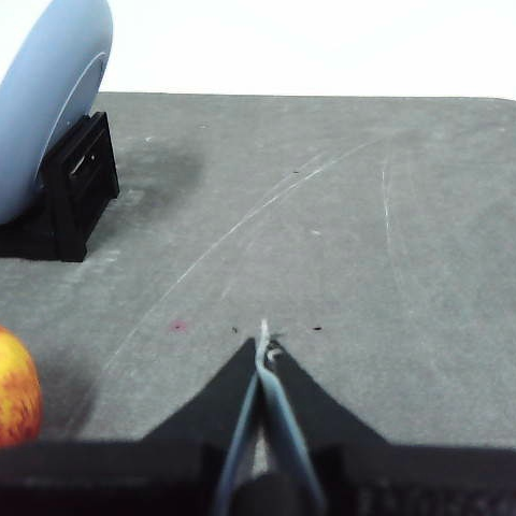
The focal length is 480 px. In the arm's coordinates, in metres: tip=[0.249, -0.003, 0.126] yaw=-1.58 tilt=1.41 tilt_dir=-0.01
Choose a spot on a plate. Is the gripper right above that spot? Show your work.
Plate: pixel (51, 85)
Spot straight below the gripper: below the image
Error right in the image ≈ -0.127 m
Error up in the image ≈ 0.199 m
Image right, in the arm's axes = (cos(yaw), sin(yaw)) = (cos(-1.58), sin(-1.58)) = (-0.009, -1.000)
Image up, in the arm's axes = (-sin(yaw), cos(yaw)) = (1.000, -0.009)
Move = error right × image right + error up × image up = -0.127 × (-0.009, -1.000) + 0.199 × (1.000, -0.009) = (0.200, 0.125) m
Goal = tip + move = (0.249, -0.003) + (0.200, 0.125) = (0.449, 0.122) m
Distance to move = √(0.200² + 0.125²) = 0.236 m
Lined up (within 0.02 m)? 0.236 ≥ 0.02, so no
